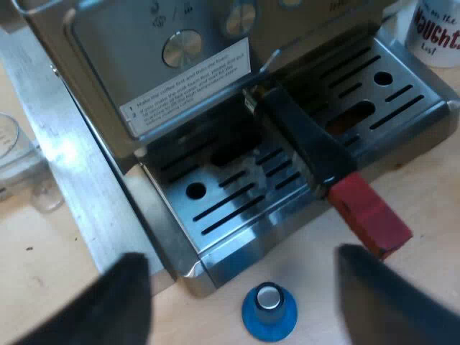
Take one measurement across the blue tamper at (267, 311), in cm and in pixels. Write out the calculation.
Actual span ≈ 5.0 cm
Edges: (241, 311), (297, 311)
Apparent span = 297 − 241 = 56 px
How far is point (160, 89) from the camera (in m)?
0.200
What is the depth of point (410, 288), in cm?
9.1
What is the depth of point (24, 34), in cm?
52.0
